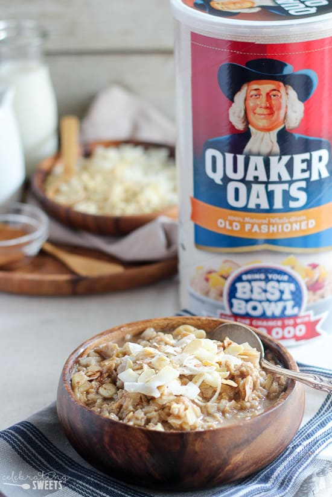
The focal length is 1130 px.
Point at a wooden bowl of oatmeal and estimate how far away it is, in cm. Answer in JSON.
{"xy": [176, 405], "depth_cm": 70.6}
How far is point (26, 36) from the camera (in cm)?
115.0
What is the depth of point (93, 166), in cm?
107.8
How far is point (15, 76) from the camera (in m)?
1.11
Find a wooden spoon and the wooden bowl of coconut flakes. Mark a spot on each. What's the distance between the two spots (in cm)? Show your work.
Wooden spoon: pixel (83, 262), depth ≈ 97.9 cm
Wooden bowl of coconut flakes: pixel (110, 187), depth ≈ 103.2 cm
Difference across the image ≈ 7.2 cm
Depth difference = 103.2 - 97.9 = 5.3 cm
Total distance = √(difference across the image² + depth difference²) = √(7.2² + 5.3²) = 8.9 cm
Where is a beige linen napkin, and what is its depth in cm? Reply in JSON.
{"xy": [128, 244], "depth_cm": 97.6}
